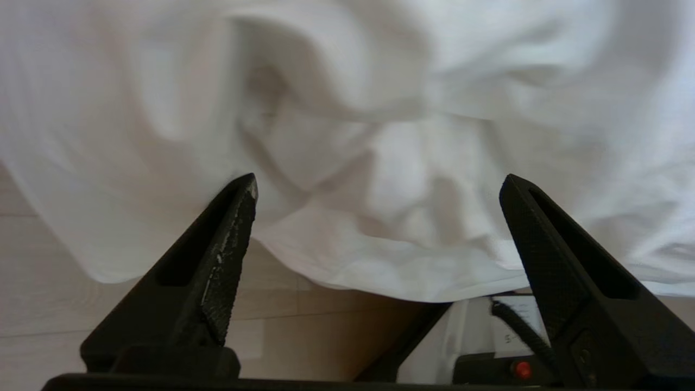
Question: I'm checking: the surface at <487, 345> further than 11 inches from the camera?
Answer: Yes.

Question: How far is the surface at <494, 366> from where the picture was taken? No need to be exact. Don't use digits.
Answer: Twenty-three inches.

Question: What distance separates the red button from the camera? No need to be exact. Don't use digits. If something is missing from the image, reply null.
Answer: Twenty-two inches.

